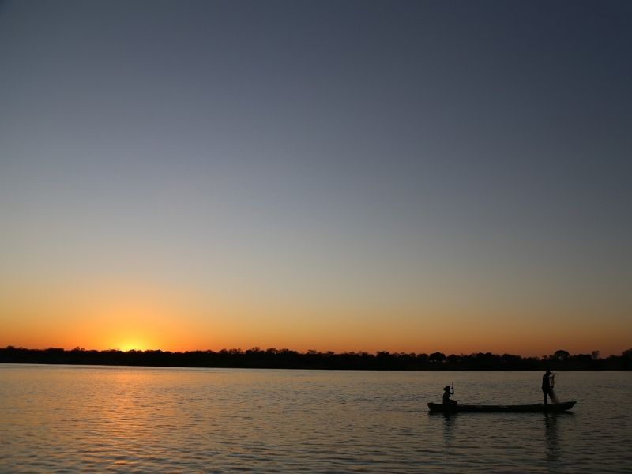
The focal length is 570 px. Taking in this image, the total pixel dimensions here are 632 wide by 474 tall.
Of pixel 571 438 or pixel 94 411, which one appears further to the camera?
pixel 94 411

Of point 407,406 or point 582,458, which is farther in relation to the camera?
point 407,406

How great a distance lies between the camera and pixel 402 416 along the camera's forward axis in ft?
145

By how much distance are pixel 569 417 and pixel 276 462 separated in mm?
28290

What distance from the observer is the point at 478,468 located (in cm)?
2395

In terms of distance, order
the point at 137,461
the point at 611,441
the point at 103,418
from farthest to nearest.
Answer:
the point at 103,418, the point at 611,441, the point at 137,461

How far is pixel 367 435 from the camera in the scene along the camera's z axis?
33094 mm

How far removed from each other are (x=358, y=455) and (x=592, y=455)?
11.5m

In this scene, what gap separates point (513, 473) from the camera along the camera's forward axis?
22.9 metres

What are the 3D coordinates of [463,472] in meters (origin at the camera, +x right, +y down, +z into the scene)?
(6.03, 9.62, 23.36)

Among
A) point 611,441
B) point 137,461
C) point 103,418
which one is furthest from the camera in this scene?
point 103,418

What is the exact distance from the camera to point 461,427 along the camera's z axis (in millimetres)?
37625

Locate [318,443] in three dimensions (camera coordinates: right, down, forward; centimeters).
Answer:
(15, 1090, 3009)

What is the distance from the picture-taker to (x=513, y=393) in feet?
260

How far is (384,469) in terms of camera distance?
923 inches

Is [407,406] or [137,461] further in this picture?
[407,406]

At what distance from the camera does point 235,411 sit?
47.7 m

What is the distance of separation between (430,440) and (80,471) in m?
18.4

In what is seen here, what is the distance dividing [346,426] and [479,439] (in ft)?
28.8

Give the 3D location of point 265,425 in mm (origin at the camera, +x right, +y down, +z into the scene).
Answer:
(-3334, 12521, 37906)

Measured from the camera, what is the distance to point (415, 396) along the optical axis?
68062mm

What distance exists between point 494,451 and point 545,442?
5022 millimetres

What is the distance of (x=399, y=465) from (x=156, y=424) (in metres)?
19.7
